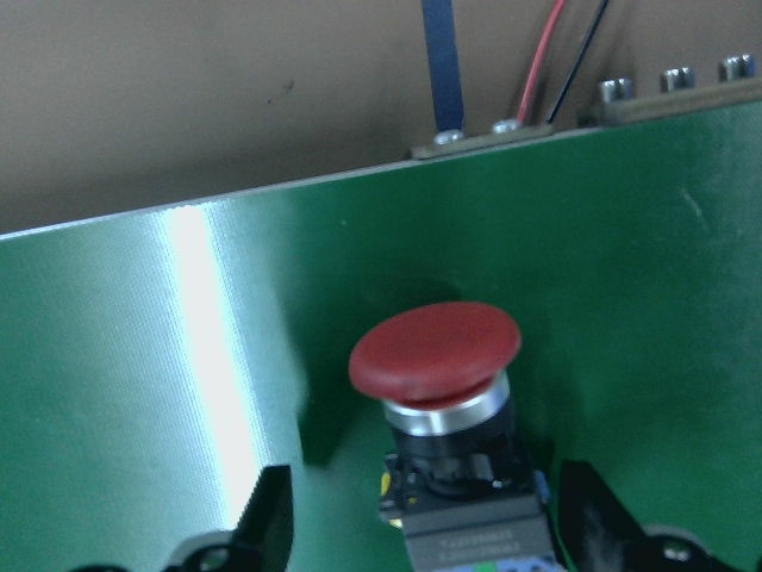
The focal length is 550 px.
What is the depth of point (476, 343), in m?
0.12
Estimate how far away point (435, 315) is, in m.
0.14
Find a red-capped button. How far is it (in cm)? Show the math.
Pixel: (426, 358)
Endpoints: (353, 383), (518, 328)
Size in pixels = sqrt((518 - 353)^2 + (383 - 328)^2) = 174 px
Physical size: about 4.1 cm
Distance from the camera = focal length * physical size / size in pixels = 550 * 4.1 / 174 = 13.0 cm
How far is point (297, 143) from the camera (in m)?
0.20
